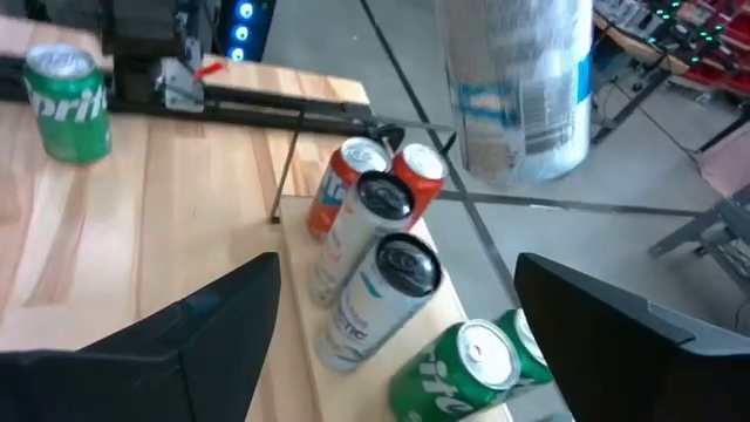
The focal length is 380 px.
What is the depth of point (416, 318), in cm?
43.4
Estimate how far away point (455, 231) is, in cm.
192.2
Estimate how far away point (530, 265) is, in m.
0.100
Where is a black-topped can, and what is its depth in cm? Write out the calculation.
Pixel: (396, 276)
Edges: (350, 279), (399, 328)
Apparent size = sqrt((399 - 350)^2 + (328 - 279)^2) = 69 px
Actual size: about 5.2 cm
Distance = focal length * actual size / apparent size = 380 * 5.2 / 69 = 28.6 cm
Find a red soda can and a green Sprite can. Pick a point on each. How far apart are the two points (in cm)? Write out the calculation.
Red soda can: pixel (360, 156), depth: about 38.9 cm
Green Sprite can: pixel (63, 77), depth: about 37.4 cm
Difference across the image: about 30.4 cm
Depth difference = 38.9 - 37.4 = 1.5 cm
Distance = sqrt(difference across the image^2 + depth difference^2) = sqrt(30.4^2 + 1.5^2) = 30.4 cm
